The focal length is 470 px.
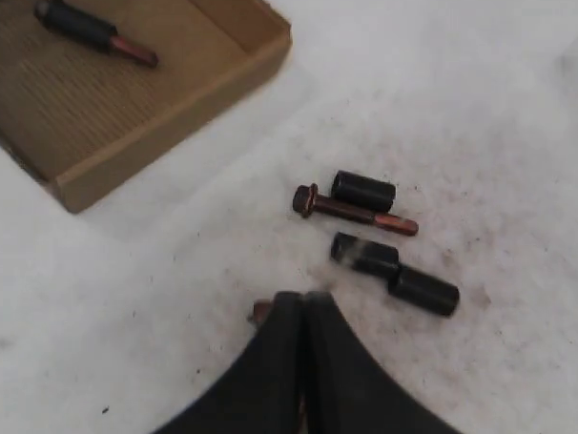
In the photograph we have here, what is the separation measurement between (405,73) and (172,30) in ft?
0.529

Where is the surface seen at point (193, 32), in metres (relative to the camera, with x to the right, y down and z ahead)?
(-0.062, -0.120, 0.303)

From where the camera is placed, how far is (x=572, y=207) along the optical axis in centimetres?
31.1

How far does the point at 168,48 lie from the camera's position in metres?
0.294

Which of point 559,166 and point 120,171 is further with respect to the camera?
point 559,166

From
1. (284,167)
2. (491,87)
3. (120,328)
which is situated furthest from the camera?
(491,87)

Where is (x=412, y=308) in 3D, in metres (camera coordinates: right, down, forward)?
(0.068, 0.050, 0.262)

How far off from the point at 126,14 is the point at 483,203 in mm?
257

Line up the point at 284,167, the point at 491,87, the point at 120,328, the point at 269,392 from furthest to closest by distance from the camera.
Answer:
the point at 491,87 → the point at 284,167 → the point at 120,328 → the point at 269,392

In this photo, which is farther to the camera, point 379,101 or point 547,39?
point 547,39

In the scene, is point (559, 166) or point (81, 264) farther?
point (559, 166)

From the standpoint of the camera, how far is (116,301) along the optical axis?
233 mm

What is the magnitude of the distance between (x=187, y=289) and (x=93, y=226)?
0.058 m

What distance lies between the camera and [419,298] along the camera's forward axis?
0.826 ft

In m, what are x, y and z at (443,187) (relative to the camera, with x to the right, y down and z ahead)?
(0.097, -0.019, 0.297)

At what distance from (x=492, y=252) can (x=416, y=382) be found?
9.4 cm

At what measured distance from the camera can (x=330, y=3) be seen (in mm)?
341

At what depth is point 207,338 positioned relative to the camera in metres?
0.235

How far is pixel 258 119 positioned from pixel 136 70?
78 millimetres

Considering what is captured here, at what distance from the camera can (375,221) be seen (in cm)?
26.8

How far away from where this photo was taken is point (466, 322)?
26.6cm

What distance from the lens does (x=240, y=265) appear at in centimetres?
25.2

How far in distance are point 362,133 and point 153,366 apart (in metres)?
0.183
